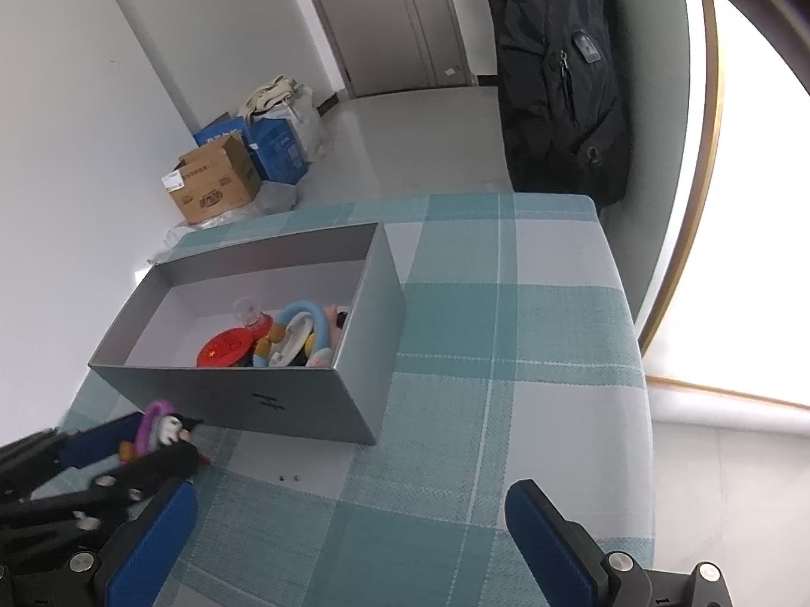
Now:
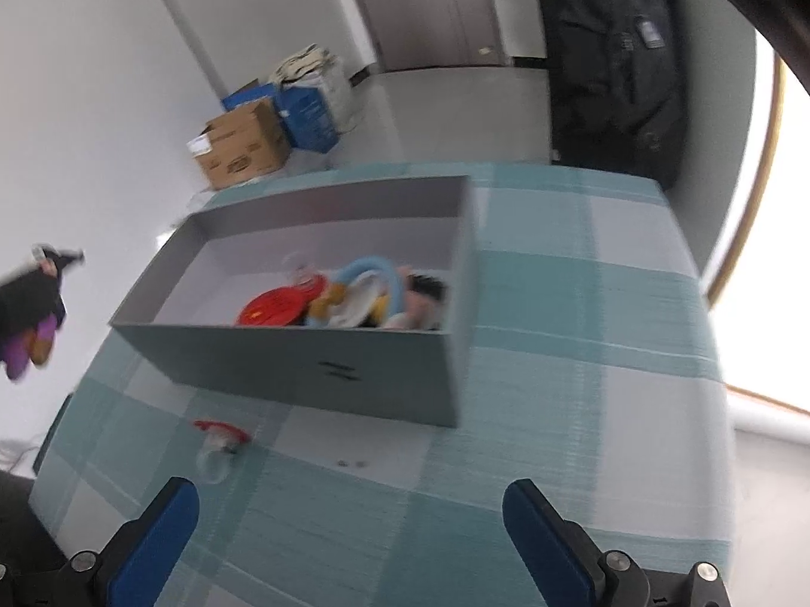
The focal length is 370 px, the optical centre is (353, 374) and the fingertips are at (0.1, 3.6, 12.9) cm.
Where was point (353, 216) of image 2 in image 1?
[290, 264]
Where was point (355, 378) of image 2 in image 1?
[280, 407]
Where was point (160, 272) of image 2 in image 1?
[130, 318]
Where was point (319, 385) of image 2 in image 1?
[260, 413]
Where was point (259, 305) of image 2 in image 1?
[215, 345]
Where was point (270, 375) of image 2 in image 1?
[220, 406]
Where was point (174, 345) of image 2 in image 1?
[143, 384]
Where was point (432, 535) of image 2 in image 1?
[355, 538]
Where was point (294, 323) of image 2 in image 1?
[239, 362]
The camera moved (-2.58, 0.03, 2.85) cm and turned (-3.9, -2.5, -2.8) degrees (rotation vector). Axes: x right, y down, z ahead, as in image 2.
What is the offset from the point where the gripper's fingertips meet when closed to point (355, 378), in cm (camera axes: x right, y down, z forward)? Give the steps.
Same point in image 1: (280, 407)
Lens distortion: small
Corrected for the turn = (280, 407) rotated by (3.9, 2.5, 2.8) degrees = (296, 378)
Disparity in x = 296 − 355 = -59 px
Pixels from centre = 296 − 353 = -57 px
Depth = (focal length × move right − pixels from centre × move ahead) ÷ disparity = (370 × (-2.58) − (-57) × 2.85) ÷ (-59) = (-954.6 − (-162.45)) ÷ (-59) = -792.15 ÷ (-59) = 13.4 cm
Right of the camera = (x − centre x) × depth ÷ focal length = (355 − 353) × 13.4 ÷ 370 = 0.1 cm
Down from the camera = (y − centre y) × depth ÷ focal length = (378 − 374) × 13.4 ÷ 370 = 0.1 cm
Offset = (right, down, depth) − fingertips = (0.1, 0.1, 13.4) − (0.1, 3.6, 12.9) = (0.0, -3.5, 0.5) cm
Between the fingers? no
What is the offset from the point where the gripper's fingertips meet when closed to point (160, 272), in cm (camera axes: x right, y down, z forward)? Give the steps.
Same point in image 1: (130, 318)
Lens distortion: too large to triangulate
Depth by eye ≈ 20.0 cm
Right of the camera ≈ -12.0 cm
Down from the camera ≈ -6.3 cm
Offset = (right, down, depth) − fingertips = (-12.0, -6.3, 20.0) − (0.1, 3.6, 12.9) = (-12.1, -9.9, 7.1) cm
Between the fingers? no
